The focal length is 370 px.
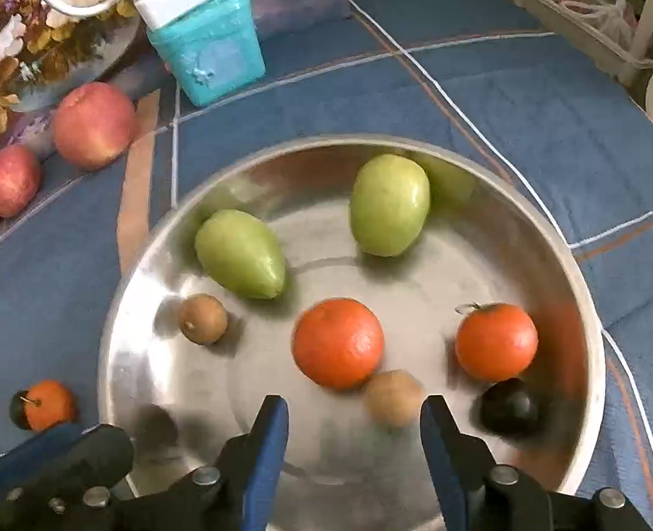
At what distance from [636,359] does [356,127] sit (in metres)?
0.214

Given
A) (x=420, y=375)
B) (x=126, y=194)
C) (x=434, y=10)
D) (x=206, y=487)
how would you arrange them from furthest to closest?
(x=434, y=10) → (x=126, y=194) → (x=420, y=375) → (x=206, y=487)

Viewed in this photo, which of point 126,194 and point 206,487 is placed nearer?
point 206,487

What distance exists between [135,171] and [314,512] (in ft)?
0.832

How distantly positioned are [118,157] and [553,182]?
319 millimetres

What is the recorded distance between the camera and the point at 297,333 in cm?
14.9

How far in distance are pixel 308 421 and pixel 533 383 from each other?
0.337 ft

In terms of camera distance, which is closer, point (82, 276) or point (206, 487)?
point (206, 487)

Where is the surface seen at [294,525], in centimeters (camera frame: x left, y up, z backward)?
(1.6, -11.3, -13.4)

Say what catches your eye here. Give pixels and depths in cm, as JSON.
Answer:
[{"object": "brown fruit", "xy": [393, 397], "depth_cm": 14.0}, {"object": "metal bowl", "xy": [565, 256], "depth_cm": 13.8}]

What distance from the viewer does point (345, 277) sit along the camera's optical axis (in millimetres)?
187

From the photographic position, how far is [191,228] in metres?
0.189

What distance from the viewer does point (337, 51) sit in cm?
28.4

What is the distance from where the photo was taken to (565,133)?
20.9 centimetres

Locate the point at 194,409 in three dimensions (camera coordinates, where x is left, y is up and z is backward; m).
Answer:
(0.067, -0.069, -0.167)

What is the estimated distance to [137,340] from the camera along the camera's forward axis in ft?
0.555

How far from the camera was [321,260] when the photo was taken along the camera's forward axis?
19.3 cm

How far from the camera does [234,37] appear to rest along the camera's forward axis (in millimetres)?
240
